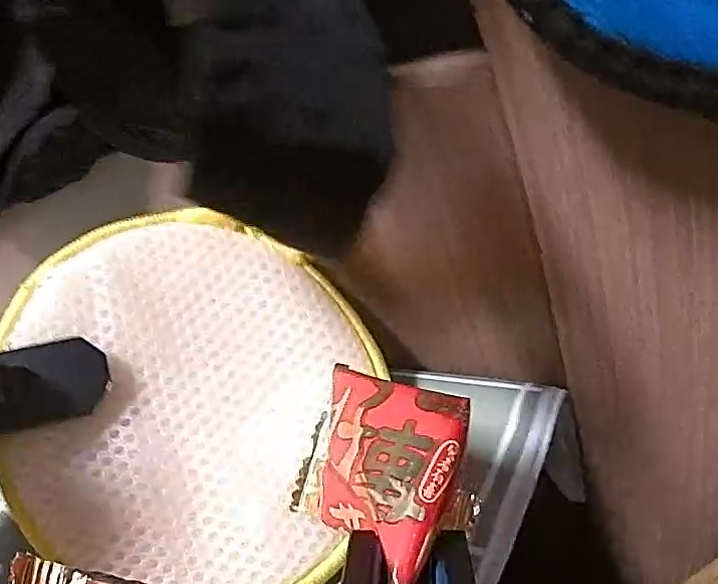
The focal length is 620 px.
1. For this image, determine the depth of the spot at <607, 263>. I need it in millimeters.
124 mm
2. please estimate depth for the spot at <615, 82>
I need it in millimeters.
88 mm
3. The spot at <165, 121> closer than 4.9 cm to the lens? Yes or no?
no
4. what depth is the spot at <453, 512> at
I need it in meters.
0.108 m
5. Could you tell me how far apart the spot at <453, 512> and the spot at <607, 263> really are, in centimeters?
6.1 cm
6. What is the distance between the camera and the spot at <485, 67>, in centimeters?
11.0 cm
